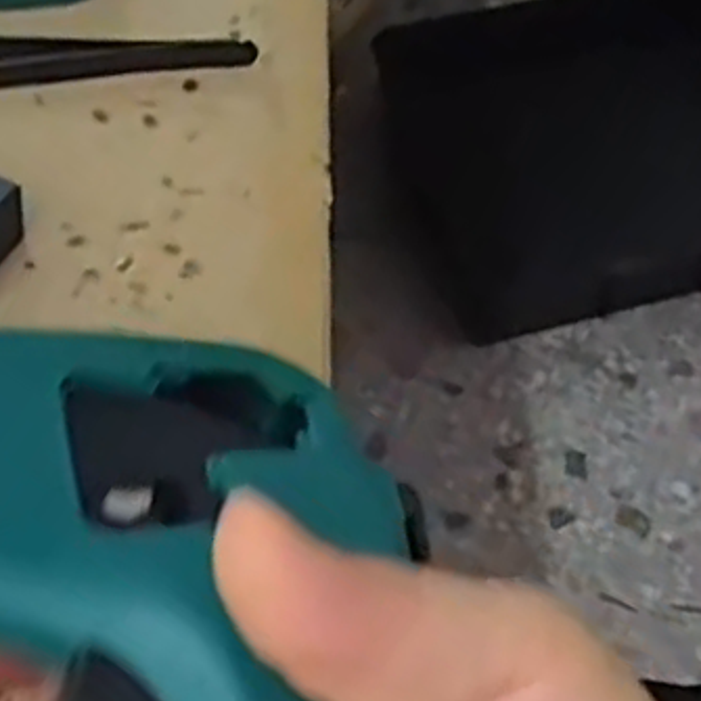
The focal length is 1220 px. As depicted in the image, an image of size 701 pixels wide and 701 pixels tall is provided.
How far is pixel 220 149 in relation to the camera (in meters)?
0.320

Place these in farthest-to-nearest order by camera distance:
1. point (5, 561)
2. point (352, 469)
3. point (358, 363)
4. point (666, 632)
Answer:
point (358, 363) → point (666, 632) → point (352, 469) → point (5, 561)

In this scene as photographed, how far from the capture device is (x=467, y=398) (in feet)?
3.770

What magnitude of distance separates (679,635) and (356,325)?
417 millimetres

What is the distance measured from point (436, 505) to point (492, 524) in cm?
5.4

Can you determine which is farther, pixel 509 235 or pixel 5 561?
pixel 509 235

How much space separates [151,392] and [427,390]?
966 millimetres

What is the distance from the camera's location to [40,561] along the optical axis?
0.623 feet

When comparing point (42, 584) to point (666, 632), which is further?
point (666, 632)

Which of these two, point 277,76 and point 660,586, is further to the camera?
point 660,586

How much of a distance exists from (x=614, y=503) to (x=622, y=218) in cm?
30.8

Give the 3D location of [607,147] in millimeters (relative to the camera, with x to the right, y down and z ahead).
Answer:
(264, -208, 1240)

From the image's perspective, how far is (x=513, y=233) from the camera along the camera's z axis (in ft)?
4.186

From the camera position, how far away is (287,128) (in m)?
0.324

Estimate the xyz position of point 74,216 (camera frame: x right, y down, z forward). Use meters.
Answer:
(-0.070, -0.034, 0.310)

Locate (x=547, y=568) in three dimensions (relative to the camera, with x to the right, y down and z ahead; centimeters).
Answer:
(17.3, 19.1, 108.9)

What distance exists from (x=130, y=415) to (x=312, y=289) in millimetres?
101

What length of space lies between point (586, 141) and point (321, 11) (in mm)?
950

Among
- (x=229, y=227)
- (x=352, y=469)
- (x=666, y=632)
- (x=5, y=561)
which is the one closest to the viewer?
(x=5, y=561)

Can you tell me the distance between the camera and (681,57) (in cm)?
123.8

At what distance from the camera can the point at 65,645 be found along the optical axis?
0.188 metres

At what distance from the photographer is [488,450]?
44.83 inches

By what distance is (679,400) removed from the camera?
1.168 meters
